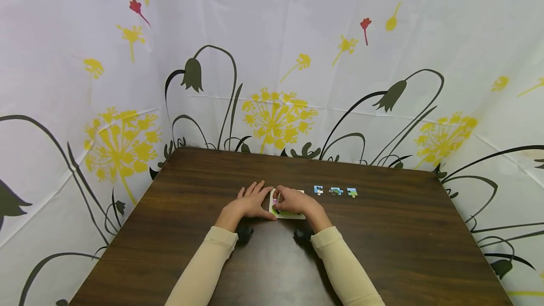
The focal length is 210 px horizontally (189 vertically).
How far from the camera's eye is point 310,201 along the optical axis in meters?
0.546

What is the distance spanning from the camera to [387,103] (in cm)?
65.6

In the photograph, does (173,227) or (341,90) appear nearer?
(173,227)

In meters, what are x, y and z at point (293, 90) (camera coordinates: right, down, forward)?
(0.040, -0.218, 0.645)

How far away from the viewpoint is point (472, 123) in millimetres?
700

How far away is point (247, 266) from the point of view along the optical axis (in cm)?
51.6

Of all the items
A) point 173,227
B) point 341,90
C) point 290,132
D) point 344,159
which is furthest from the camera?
point 344,159

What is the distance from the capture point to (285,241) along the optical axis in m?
0.572

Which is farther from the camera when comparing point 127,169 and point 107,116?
point 127,169

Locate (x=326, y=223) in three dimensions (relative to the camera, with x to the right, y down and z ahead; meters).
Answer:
(0.114, 0.193, 0.515)

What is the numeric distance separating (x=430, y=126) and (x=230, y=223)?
0.716 meters

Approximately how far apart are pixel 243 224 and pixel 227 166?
0.857ft

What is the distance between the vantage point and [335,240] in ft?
1.558

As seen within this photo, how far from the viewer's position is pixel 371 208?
676 millimetres

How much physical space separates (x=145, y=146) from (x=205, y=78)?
0.964ft

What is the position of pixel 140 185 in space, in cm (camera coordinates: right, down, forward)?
(-44.9, 11.5, 66.5)

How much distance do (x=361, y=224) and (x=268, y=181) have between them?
326mm

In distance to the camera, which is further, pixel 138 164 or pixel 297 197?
pixel 138 164

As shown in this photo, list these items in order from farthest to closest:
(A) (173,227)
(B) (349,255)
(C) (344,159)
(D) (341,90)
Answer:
(C) (344,159) > (D) (341,90) > (A) (173,227) > (B) (349,255)

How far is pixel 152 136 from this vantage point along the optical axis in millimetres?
634

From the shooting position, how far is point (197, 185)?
2.215ft

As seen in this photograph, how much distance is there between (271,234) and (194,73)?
0.564m

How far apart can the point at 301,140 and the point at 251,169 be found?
220 mm
